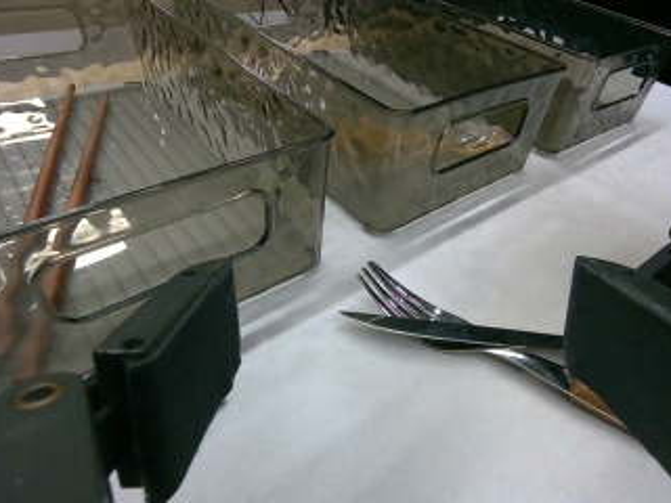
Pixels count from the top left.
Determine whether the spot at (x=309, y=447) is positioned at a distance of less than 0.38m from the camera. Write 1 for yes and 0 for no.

1

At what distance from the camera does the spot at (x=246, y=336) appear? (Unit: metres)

around 0.205m

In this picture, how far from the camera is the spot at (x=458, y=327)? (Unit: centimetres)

around 20.4cm

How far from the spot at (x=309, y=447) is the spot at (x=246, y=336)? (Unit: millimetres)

around 58mm

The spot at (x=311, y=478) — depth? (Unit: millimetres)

around 161mm

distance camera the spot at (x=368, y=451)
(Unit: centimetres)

around 16.9cm

